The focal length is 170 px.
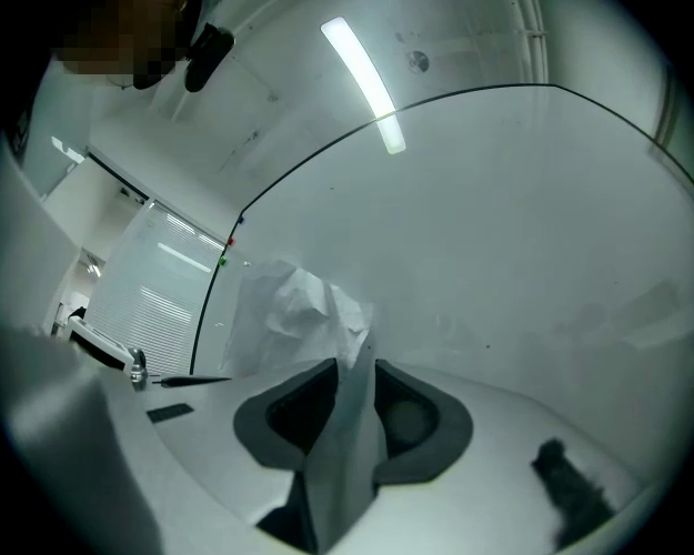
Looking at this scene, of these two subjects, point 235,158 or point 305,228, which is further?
point 235,158

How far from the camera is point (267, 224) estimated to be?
344mm

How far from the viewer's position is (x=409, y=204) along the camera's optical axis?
16.1 cm

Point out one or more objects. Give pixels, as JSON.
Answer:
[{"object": "paper", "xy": [348, 440]}]

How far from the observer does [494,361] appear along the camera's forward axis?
74 mm

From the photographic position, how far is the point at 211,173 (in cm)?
160.3

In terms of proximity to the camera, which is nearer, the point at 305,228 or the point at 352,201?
the point at 352,201

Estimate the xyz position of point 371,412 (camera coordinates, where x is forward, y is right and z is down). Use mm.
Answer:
(96, 16, 93)

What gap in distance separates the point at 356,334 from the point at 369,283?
4.5 centimetres

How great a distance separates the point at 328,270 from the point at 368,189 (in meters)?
0.125

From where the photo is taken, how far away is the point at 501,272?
0.301 ft

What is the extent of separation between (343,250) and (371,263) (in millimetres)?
41

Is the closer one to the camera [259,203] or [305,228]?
[305,228]

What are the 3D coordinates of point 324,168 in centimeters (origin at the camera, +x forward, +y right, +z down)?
(32.7, -5.0, -23.8)

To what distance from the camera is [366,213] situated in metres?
0.187

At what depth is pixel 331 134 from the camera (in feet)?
5.888

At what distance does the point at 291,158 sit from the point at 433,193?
2.567m

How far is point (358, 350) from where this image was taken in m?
0.127
